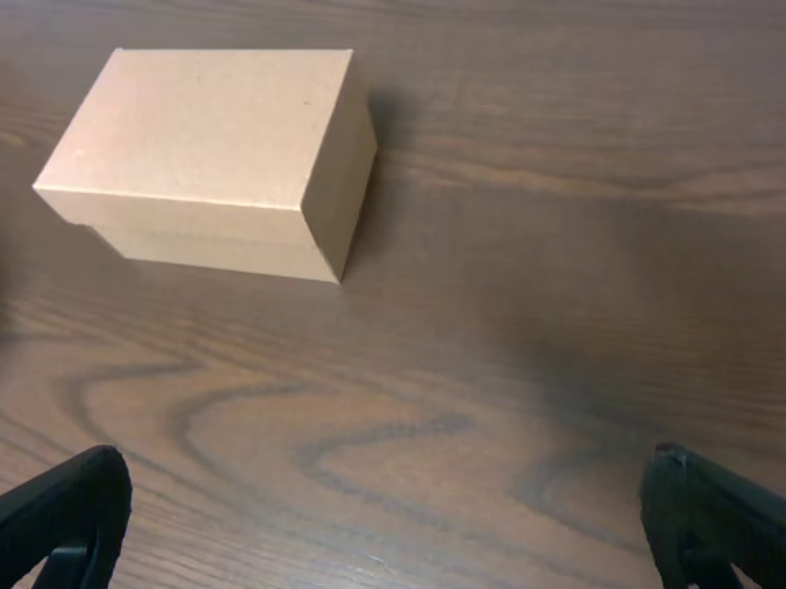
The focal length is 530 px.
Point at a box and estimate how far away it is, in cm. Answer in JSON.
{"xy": [208, 166], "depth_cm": 33.0}
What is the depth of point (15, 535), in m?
0.068
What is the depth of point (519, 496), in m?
0.309
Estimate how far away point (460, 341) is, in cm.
35.9
